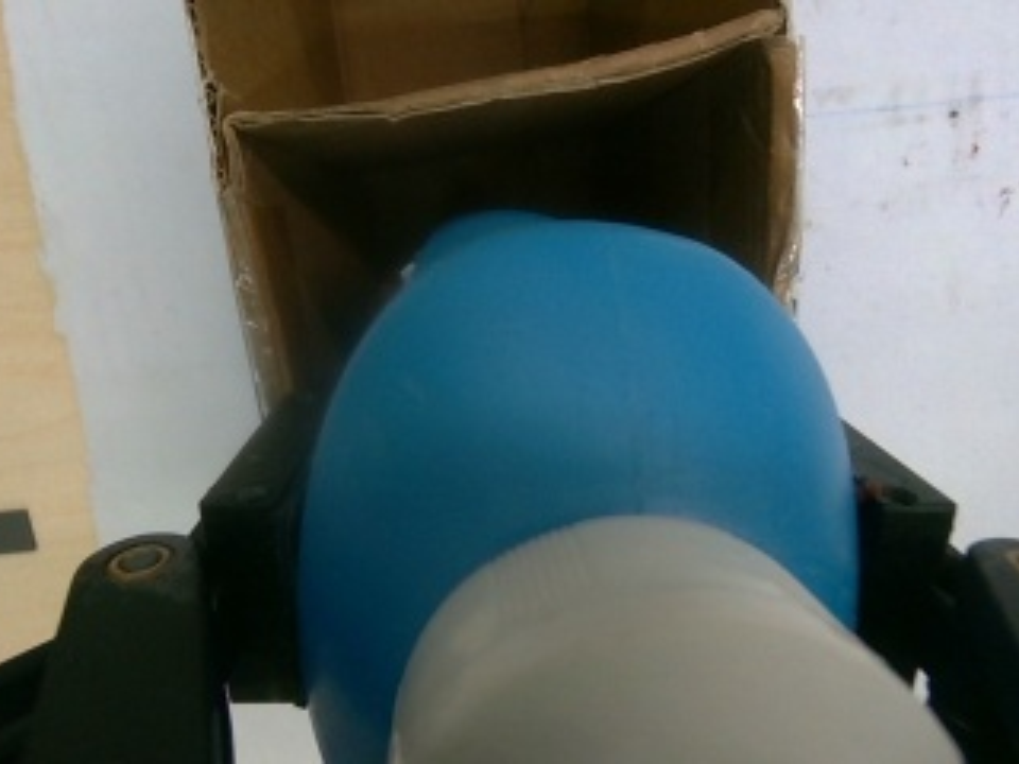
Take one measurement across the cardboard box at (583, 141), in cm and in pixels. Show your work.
Real size ≈ 10.0 cm
Opposite edges: (221, 203), (792, 106)
Size in the image = √((792 - 221)² + (203 - 106)²) = 579 px
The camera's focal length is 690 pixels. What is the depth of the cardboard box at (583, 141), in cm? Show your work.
Depth = focal length · real size / size in the image = 690 · 10.0 / 579 = 11.9 cm
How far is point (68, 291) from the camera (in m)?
0.296
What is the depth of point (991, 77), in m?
0.271
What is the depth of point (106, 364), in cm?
30.2
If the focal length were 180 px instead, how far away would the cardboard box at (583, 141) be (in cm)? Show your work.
Depth = focal length · real size / size in the image = 180 · 10.0 / 579 = 3.1 cm
